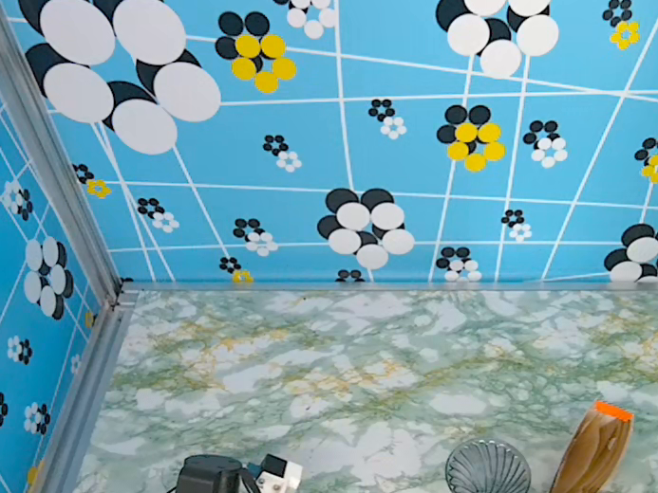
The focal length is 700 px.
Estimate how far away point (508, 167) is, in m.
1.091
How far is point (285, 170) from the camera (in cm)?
109.7
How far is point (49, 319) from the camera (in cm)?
109.5
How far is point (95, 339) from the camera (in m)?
1.222
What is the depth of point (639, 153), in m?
1.072
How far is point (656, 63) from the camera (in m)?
0.958
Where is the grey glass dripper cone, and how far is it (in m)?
(484, 475), 0.952 m
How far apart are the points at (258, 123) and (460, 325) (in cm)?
45.5
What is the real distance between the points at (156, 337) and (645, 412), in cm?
79.5
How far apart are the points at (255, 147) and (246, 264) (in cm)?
24.3
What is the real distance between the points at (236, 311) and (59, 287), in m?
0.281
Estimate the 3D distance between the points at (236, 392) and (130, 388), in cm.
16.8
